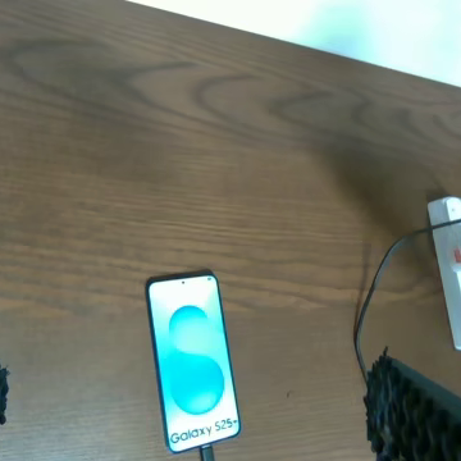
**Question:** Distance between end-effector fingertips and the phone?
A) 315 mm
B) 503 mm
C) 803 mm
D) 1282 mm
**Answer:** A

